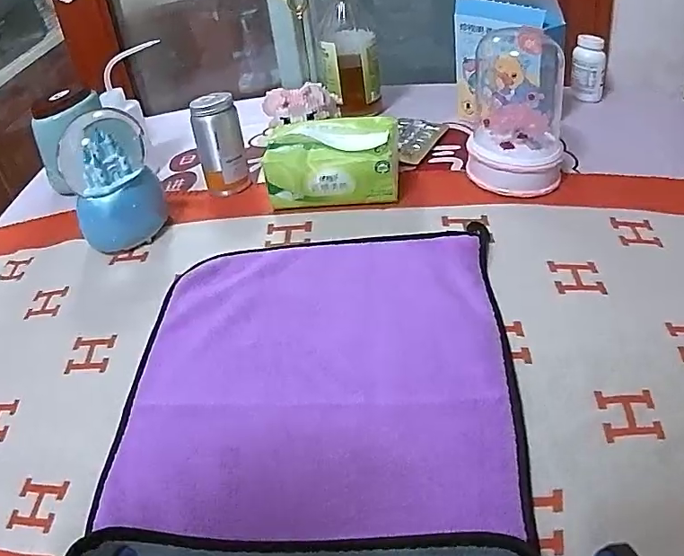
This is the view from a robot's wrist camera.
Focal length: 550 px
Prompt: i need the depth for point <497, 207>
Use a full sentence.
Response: From the lens, point <497, 207> is about 0.545 m away.

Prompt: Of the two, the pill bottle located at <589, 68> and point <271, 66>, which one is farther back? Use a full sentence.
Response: Of the pill bottle located at <589, 68> and point <271, 66>, the one with the larger depth is point <271, 66>.

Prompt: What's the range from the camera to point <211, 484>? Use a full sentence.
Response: Point <211, 484> sits 0.335 m from the camera.

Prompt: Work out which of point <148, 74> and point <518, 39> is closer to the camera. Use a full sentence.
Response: Of point <148, 74> and point <518, 39>, the shallower in depth is point <518, 39>.

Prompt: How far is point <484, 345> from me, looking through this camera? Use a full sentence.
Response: Point <484, 345> is at a depth of 0.398 m.

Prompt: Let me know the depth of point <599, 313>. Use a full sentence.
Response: The estimated depth of point <599, 313> from the camera is 0.419 m.

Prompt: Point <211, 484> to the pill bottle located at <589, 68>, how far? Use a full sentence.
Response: Point <211, 484> and the pill bottle located at <589, 68> are 0.746 m apart.

